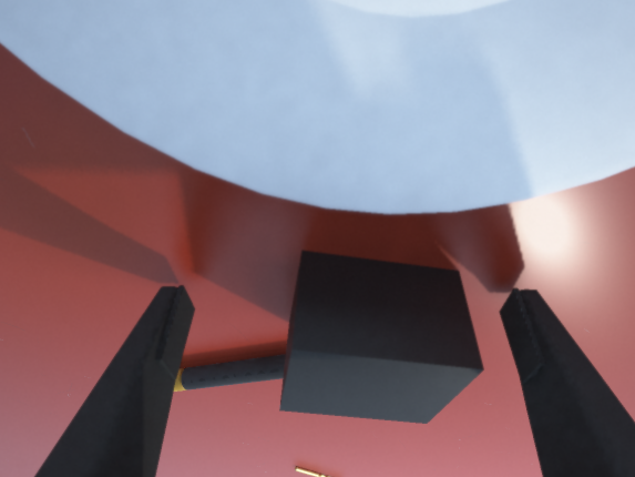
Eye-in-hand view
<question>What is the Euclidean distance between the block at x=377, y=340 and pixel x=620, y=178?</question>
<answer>69 millimetres</answer>
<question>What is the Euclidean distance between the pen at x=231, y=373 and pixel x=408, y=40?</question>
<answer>141 millimetres</answer>
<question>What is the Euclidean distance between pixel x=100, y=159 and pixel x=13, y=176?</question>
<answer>25 millimetres</answer>
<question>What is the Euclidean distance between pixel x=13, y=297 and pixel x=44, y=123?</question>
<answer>84 millimetres</answer>
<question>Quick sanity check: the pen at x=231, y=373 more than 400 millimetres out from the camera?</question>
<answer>No</answer>
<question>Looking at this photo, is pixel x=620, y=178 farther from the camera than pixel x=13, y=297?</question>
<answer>No</answer>
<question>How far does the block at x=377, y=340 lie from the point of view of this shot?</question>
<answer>98 millimetres</answer>
